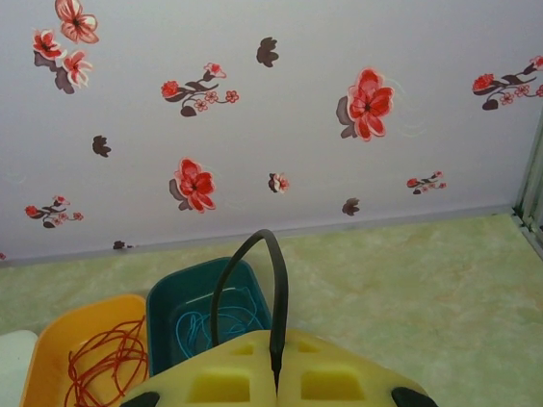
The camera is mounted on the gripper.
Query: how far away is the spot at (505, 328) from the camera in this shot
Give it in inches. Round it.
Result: 19 in
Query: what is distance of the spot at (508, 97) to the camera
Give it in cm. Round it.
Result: 57 cm
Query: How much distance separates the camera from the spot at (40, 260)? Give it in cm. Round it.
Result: 80 cm
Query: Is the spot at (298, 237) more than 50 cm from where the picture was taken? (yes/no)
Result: Yes
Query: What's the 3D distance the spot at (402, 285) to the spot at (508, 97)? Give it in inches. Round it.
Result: 13 in
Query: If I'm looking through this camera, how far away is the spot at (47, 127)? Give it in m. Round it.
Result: 0.63 m
